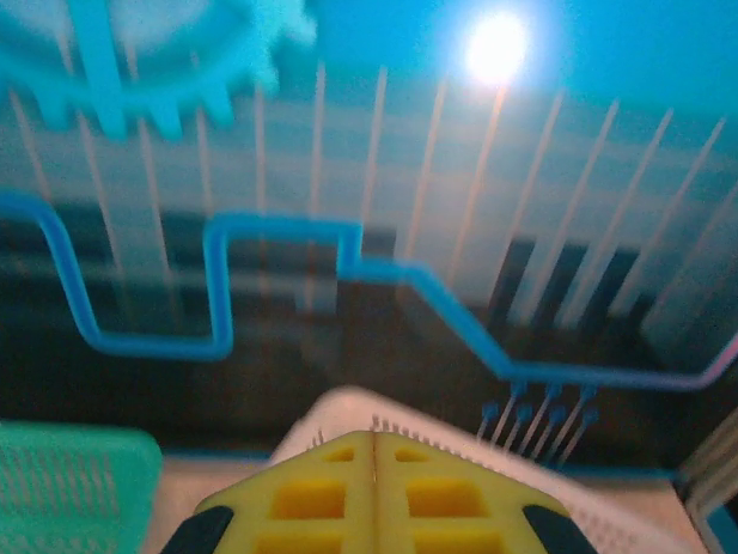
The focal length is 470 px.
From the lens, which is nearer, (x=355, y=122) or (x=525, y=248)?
(x=355, y=122)

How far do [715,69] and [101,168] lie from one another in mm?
398

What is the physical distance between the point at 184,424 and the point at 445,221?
0.34 m

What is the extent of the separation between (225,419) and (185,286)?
17.5 centimetres

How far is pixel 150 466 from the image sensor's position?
0.37m

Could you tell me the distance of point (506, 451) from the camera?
0.53 m

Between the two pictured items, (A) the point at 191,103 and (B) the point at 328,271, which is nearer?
(A) the point at 191,103

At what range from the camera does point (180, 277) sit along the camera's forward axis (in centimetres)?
37.2

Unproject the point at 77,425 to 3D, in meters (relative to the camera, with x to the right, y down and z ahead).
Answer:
(-0.303, 0.154, 0.480)

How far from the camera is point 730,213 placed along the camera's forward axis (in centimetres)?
34.5

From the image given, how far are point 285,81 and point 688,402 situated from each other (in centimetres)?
50.0

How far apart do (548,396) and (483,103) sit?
312 mm

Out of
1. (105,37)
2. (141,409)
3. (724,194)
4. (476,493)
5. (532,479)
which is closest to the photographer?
(476,493)

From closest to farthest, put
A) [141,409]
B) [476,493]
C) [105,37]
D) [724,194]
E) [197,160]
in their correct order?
[476,493], [105,37], [197,160], [724,194], [141,409]

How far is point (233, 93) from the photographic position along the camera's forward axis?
11.40 inches

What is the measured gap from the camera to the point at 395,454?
80 millimetres

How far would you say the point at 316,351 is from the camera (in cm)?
42.7

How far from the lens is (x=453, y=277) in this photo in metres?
0.38

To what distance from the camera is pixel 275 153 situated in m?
0.31

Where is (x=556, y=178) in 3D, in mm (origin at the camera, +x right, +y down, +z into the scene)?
(132, -69, 328)

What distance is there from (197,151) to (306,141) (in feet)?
0.24

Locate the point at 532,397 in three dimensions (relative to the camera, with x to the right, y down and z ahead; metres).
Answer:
(0.167, 0.123, 0.475)

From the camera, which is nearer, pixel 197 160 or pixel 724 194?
pixel 197 160
